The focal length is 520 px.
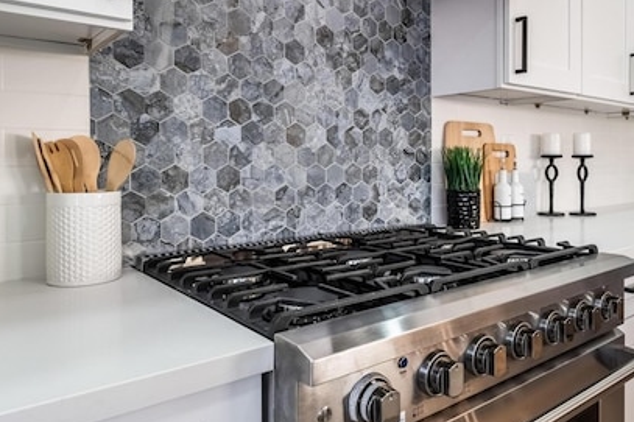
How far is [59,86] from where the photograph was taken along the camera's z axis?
3.91ft

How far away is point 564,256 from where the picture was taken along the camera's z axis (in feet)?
3.96

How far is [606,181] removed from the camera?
247 centimetres

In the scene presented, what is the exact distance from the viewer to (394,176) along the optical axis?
1716 mm

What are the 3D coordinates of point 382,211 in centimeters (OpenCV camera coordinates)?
(22, 0, 170)

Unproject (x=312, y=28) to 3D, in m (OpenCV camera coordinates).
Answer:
(-0.01, -0.54, 1.51)

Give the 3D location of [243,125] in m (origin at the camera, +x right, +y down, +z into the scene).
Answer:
(-0.19, -0.23, 1.42)

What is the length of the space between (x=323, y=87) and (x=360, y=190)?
0.34m

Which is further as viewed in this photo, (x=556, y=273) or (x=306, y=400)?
(x=556, y=273)

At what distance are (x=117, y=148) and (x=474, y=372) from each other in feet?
2.85

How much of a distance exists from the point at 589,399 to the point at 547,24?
1.17 metres

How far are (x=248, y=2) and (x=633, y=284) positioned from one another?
134 centimetres

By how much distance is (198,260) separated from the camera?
1.23 meters

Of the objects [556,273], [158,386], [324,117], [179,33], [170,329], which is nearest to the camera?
[158,386]

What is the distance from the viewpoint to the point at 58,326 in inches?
33.7

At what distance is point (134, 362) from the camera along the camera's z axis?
2.29 ft

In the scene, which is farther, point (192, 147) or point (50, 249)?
point (192, 147)

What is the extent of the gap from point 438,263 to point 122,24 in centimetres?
80

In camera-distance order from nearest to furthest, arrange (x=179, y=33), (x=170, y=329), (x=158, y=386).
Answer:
(x=158, y=386) < (x=170, y=329) < (x=179, y=33)

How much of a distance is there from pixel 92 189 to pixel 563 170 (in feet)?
6.30

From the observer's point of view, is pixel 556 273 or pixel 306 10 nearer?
pixel 556 273

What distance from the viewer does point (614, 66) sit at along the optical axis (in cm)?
187

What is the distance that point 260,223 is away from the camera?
4.81 feet
